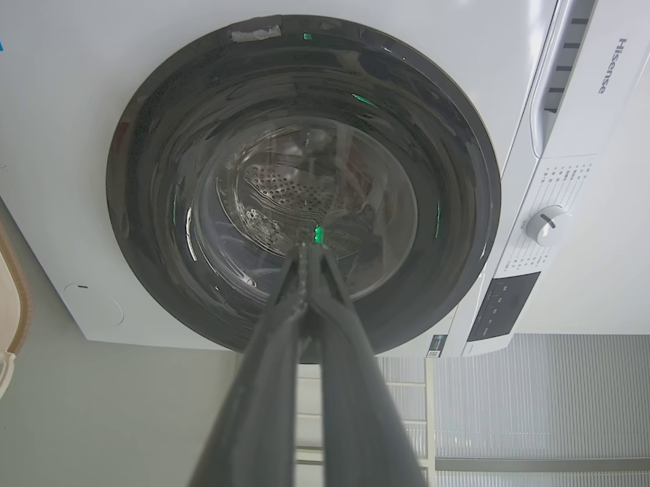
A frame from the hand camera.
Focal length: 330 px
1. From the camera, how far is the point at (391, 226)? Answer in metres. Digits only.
0.47
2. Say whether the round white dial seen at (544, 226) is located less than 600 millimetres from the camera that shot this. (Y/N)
Y
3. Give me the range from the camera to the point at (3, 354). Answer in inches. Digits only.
14
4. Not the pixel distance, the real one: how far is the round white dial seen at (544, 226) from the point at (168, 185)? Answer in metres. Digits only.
0.52
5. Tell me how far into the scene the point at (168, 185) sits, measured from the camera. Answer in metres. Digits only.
0.41
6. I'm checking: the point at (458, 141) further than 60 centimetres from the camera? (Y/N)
N
